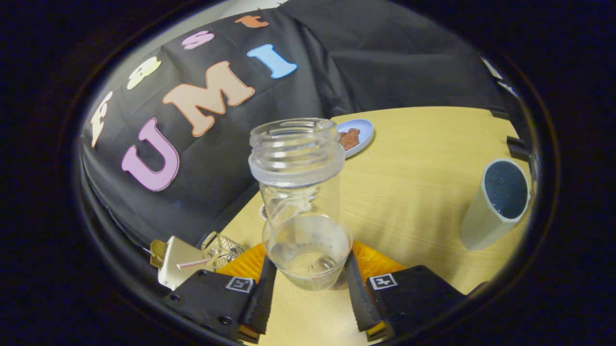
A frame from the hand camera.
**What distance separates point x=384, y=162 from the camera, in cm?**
32.8 cm

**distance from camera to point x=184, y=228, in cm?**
46.6 cm

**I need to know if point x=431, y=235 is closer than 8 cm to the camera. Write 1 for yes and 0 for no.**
0

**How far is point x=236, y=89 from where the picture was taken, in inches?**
20.0 in

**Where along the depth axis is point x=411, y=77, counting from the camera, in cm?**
57.6 cm

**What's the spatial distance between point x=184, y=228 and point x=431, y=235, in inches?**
30.9 in

